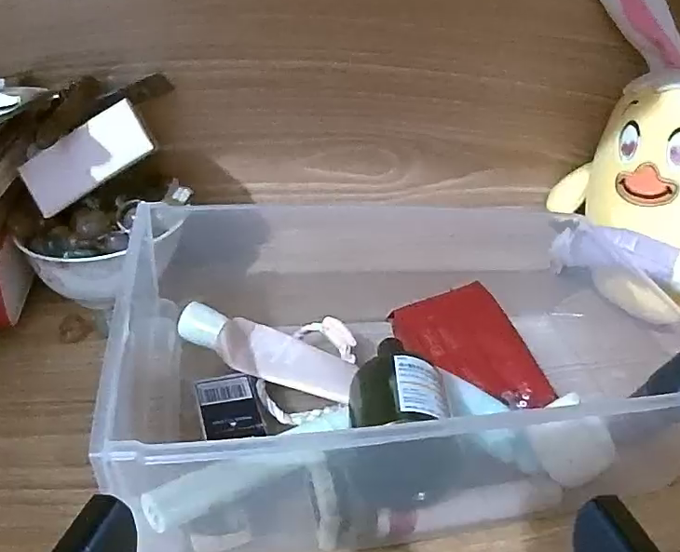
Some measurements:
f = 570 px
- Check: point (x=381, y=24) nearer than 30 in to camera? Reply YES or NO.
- YES
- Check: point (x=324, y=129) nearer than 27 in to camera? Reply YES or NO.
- YES
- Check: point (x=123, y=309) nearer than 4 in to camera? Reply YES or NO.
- NO
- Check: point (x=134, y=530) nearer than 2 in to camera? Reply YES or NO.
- NO
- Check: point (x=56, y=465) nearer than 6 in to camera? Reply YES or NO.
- NO
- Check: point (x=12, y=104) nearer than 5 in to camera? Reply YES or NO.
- NO
